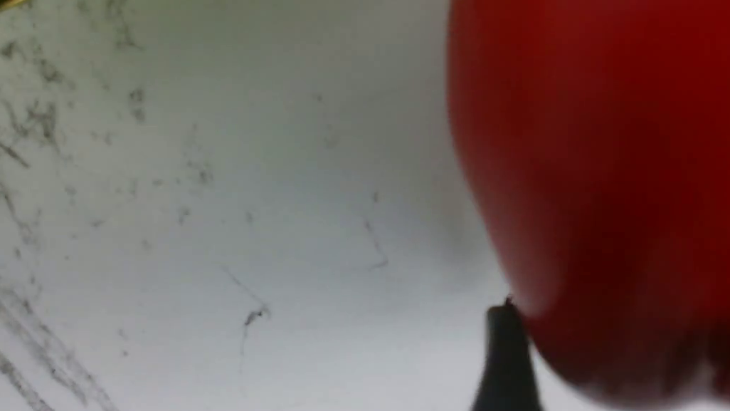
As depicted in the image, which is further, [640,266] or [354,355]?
[354,355]

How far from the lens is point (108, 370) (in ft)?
0.518

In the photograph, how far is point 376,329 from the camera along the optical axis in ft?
0.488

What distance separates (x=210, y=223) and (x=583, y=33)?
0.307 feet

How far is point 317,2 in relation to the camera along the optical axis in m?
0.130

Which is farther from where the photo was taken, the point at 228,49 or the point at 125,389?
the point at 125,389

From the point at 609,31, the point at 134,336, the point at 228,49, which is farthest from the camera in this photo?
the point at 134,336

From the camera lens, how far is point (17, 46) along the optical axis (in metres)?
0.139

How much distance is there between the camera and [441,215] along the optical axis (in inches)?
5.51

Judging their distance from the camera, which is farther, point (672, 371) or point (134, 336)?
point (134, 336)

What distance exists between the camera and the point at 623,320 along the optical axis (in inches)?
3.62

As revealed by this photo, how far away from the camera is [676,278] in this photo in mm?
84

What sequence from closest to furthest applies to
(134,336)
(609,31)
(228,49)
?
1. (609,31)
2. (228,49)
3. (134,336)

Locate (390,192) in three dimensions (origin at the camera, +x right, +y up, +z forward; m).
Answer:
(0.005, 0.003, 0.140)

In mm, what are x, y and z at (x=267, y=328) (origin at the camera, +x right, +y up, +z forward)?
(-23, -28, 151)

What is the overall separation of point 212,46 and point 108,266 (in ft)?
0.184

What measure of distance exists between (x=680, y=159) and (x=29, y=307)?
14.3cm

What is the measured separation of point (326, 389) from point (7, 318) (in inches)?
3.01

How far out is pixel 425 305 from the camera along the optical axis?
0.480ft

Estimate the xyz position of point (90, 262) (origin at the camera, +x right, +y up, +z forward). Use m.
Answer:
(-0.062, -0.013, 0.151)

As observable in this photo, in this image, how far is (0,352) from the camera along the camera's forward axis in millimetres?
159
